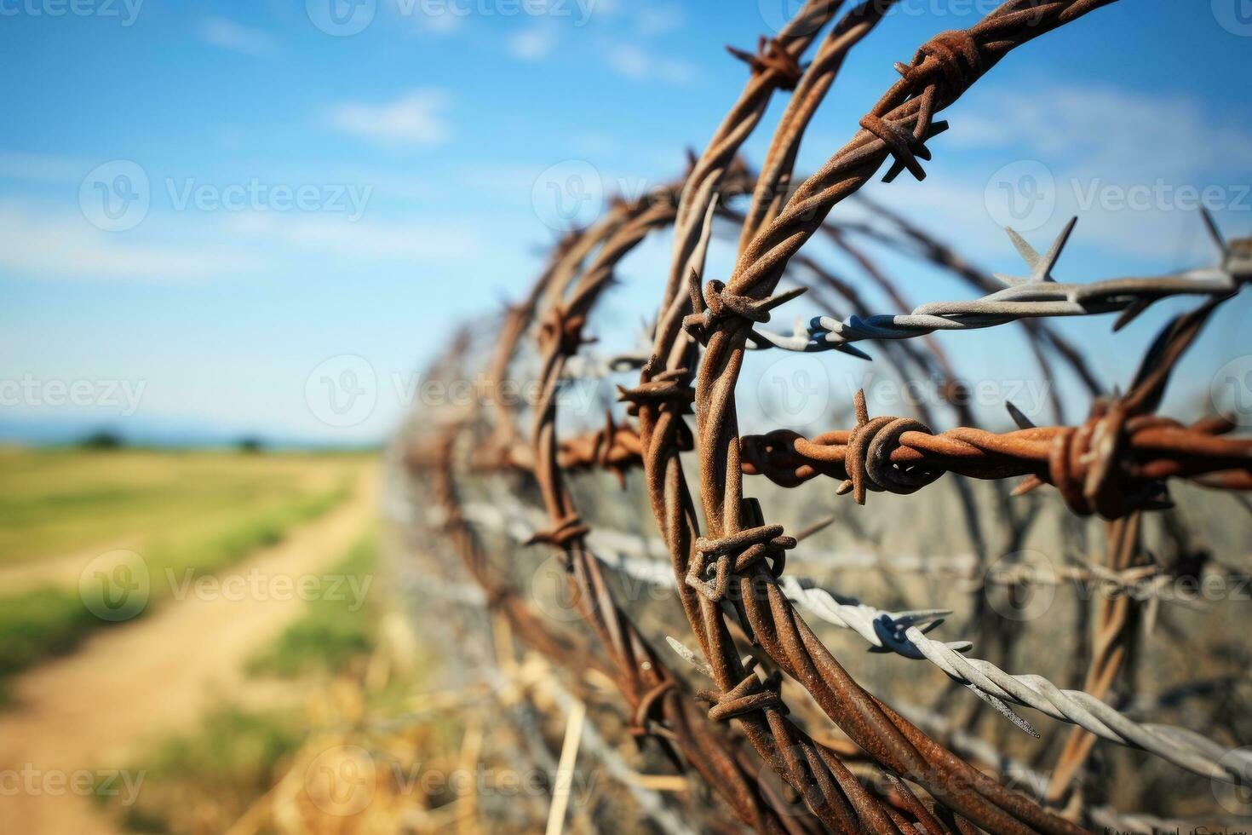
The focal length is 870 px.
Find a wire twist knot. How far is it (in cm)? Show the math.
Location: (879, 456)
Opposite edges: (857, 392), (899, 495)
Size in pixels = √((899 − 857)² + (495 − 392)²) = 111 px
Actual size ≈ 3.2 cm
Distance from the camera = focal length × actual size / size in pixels = 870 × 3.2 / 111 = 25.1 cm
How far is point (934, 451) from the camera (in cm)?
24.6
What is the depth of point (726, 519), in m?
0.265
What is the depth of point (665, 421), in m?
0.283
